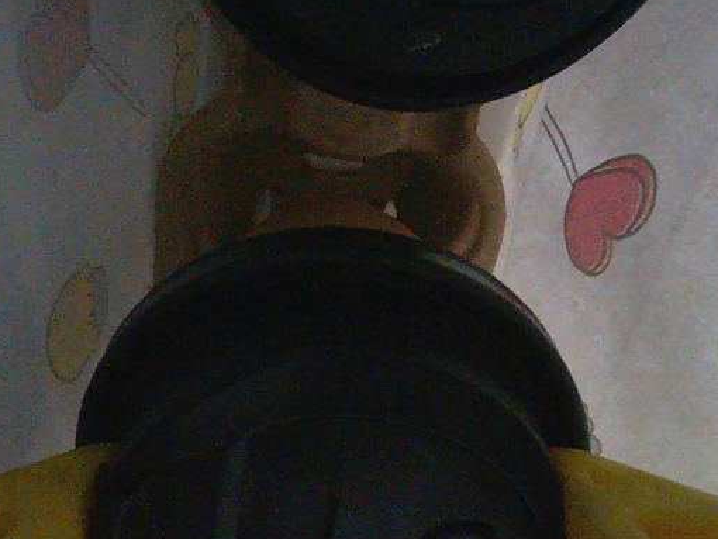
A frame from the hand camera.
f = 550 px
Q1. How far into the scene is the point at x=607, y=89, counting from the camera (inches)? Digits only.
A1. 7.6

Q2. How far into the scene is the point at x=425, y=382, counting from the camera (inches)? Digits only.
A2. 2.4

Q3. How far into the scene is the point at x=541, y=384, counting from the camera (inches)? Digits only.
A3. 3.0

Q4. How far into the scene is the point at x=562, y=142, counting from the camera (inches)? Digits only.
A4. 7.9

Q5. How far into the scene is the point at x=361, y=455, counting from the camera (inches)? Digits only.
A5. 2.4

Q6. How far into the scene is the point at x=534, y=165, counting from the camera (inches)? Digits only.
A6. 8.0

